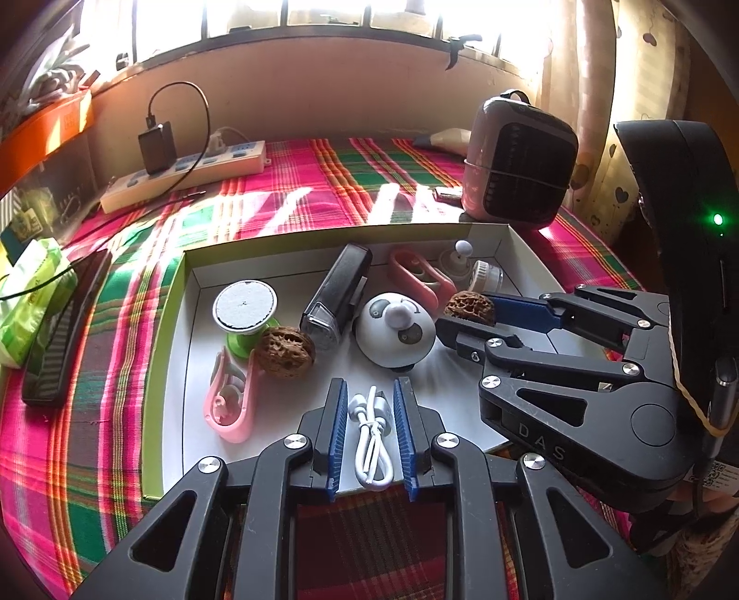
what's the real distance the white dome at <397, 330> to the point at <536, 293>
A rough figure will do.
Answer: about 116 mm
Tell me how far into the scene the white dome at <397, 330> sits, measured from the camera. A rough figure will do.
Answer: about 144 mm
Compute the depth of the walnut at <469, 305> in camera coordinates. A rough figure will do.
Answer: about 153 mm
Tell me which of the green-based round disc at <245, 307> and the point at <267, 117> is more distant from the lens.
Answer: the point at <267, 117>
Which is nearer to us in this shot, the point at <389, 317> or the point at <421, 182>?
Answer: the point at <389, 317>
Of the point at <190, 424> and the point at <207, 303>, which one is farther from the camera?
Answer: the point at <207, 303>
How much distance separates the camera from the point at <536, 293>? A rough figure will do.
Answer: about 182 mm
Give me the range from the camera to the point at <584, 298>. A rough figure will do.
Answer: about 132 mm
